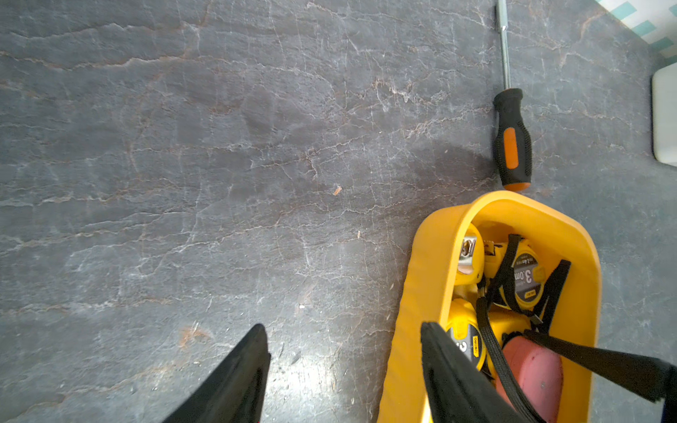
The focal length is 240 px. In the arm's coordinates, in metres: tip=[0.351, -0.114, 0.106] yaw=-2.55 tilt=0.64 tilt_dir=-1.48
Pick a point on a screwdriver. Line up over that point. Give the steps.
Screwdriver: pixel (510, 139)
Spot straight below the gripper: (301, 285)
Offset right in the picture ≈ 0.198 m
Offset up in the picture ≈ 0.121 m
Picture right, in the arm's axes = (cos(yaw), sin(yaw)) = (cos(-2.55), sin(-2.55)) = (-0.830, -0.558)
Picture up, in the arm's axes = (-sin(yaw), cos(yaw)) = (0.558, -0.830)
Move = offset right * picture right + offset up * picture up = 0.198 * (-0.830, -0.558) + 0.121 * (0.558, -0.830) = (-0.097, -0.211) m
Goal = tip + move = (0.351, -0.114) + (-0.097, -0.211) = (0.254, -0.325) m
Distance to move = sqrt((-0.097)^2 + (-0.211)^2) = 0.232 m
Already lined up (within 0.02 m)? 0.232 >= 0.02, so no
